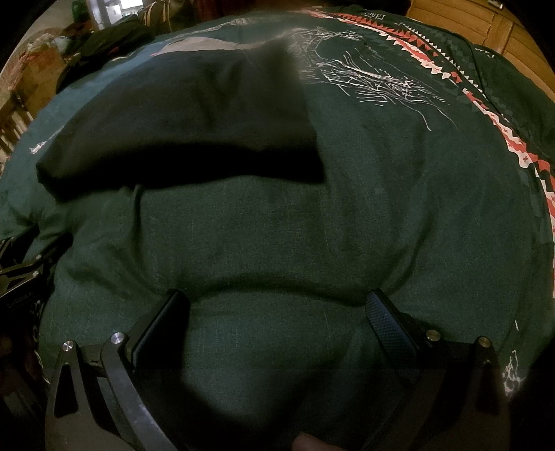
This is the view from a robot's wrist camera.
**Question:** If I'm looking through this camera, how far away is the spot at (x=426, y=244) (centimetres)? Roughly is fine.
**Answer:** 9 centimetres

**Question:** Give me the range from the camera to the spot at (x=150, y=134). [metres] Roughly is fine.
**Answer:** 0.10 metres

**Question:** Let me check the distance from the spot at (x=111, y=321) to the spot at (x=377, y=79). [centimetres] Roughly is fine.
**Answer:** 32 centimetres

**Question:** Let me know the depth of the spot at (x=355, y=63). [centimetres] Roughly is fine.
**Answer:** 19 centimetres

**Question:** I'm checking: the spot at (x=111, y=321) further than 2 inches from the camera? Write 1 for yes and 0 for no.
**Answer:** 1

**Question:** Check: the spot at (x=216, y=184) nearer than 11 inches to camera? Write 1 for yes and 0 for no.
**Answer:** 1

